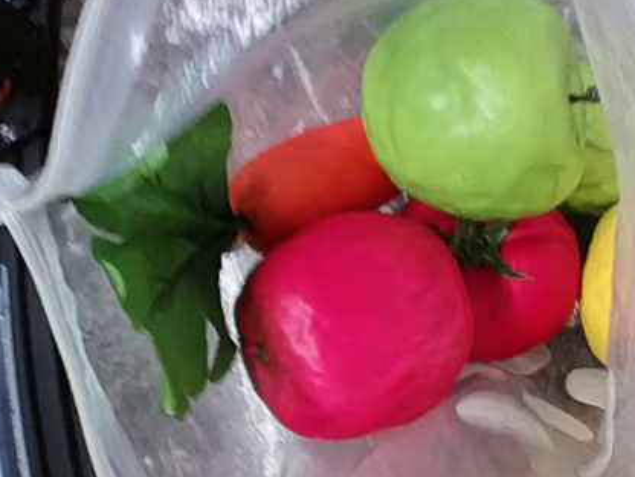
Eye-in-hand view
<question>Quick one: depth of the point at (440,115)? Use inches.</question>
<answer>5.5 inches</answer>
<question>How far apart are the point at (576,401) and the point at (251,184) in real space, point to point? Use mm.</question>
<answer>151 millimeters</answer>
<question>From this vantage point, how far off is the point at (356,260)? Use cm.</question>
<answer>15.2 centimeters</answer>
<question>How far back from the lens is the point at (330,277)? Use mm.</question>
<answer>149 millimeters</answer>
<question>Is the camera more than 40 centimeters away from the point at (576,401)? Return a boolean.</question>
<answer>false</answer>
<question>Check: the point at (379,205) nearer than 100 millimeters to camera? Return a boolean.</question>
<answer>false</answer>
